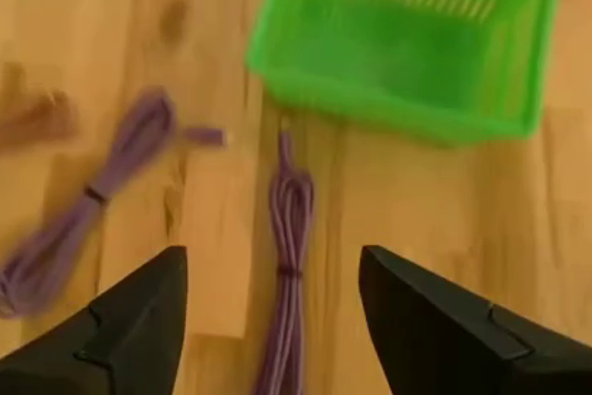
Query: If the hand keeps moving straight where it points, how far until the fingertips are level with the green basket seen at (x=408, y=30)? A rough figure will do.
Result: Roughly 22 centimetres ahead of the tips.
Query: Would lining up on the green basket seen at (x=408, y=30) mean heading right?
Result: Yep.
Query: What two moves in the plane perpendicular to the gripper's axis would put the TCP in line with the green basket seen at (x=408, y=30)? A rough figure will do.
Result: Move the gripper 10 centimetres right and 4 centimetres up.
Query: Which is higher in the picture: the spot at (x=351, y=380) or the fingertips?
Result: The fingertips are higher in the picture.
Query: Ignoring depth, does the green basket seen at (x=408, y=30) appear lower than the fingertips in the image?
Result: Nope.
